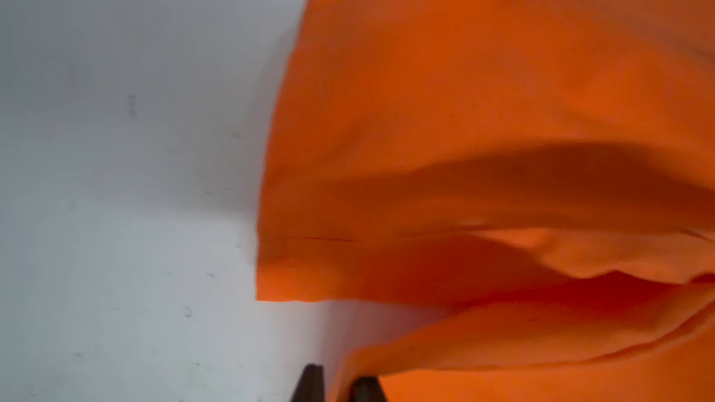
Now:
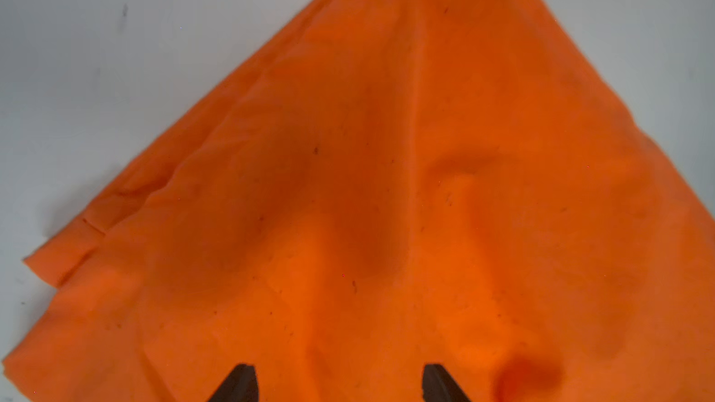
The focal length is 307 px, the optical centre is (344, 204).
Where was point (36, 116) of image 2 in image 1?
[172, 17]
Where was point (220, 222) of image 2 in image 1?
[353, 89]
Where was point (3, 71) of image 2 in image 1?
out of view
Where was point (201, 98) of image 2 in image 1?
out of view
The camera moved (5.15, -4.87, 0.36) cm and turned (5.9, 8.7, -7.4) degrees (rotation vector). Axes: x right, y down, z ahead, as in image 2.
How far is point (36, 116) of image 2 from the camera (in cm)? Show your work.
Match in image 1: (172, 17)
Lens distortion: small, but non-square pixels can throw off triangulation
Depth by eye ≈ 15.6 cm
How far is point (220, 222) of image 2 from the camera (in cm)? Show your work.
Match in image 1: (353, 89)
Lens distortion: small
Without the rotation = (353, 89) rotated by (-5.9, -8.7, 7.4) degrees = (319, 123)
Parallax in x = 319 - 220 = 99 px
Pixels from centre = 319 - 344 = -25 px
Depth = (focal length * move right - pixels from centre * move ahead) / parallax = (307 * 5.15 - (-25) * 0.36) / 99 = (1581.05 - (-9)) / 99 = 1590.05 / 99 = 16.1 cm
